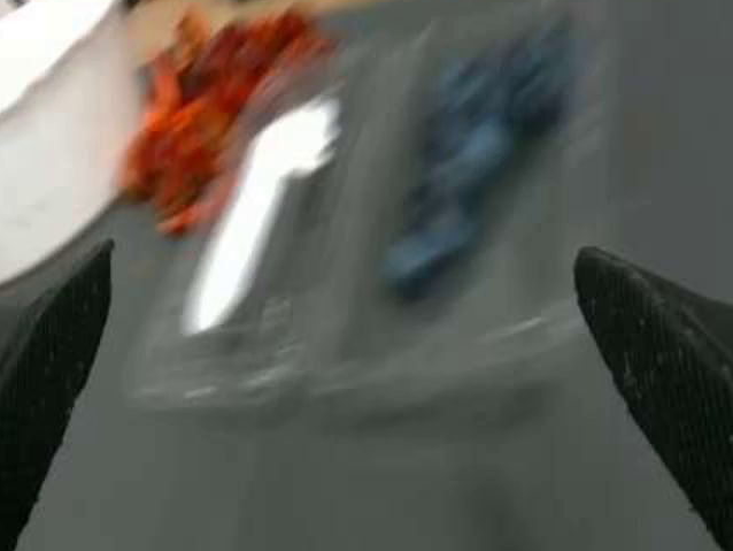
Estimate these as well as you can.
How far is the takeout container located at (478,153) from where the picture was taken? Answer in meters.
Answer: 0.262 m
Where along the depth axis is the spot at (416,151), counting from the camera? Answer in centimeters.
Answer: 32.4 cm
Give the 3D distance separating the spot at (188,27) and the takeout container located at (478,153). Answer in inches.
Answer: 14.0 in
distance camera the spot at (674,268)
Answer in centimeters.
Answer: 22.9 cm
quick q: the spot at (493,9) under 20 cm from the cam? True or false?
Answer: false
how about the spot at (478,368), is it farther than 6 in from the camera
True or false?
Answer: true
